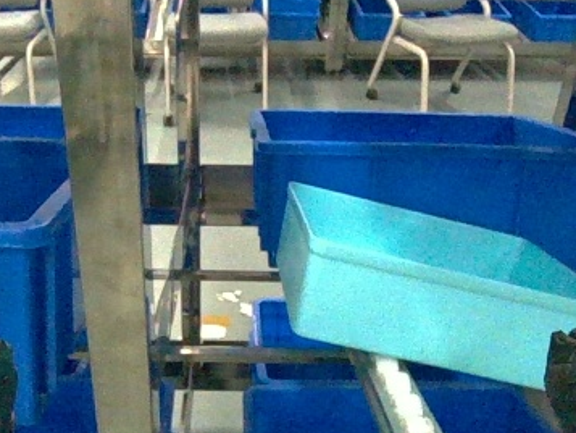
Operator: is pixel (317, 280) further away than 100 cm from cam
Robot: no
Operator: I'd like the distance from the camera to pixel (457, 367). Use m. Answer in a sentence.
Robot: In camera coordinates, pixel (457, 367) has a depth of 0.651 m.
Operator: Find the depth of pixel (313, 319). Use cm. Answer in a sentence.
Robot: The estimated depth of pixel (313, 319) from the camera is 62.7 cm.
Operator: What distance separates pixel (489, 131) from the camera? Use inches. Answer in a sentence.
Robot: In camera coordinates, pixel (489, 131) has a depth of 46.1 in.
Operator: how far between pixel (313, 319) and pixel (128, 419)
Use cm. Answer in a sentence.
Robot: The direct distance between pixel (313, 319) and pixel (128, 419) works out to 24.7 cm.
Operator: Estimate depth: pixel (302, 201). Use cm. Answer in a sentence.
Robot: The estimated depth of pixel (302, 201) from the camera is 82.1 cm.
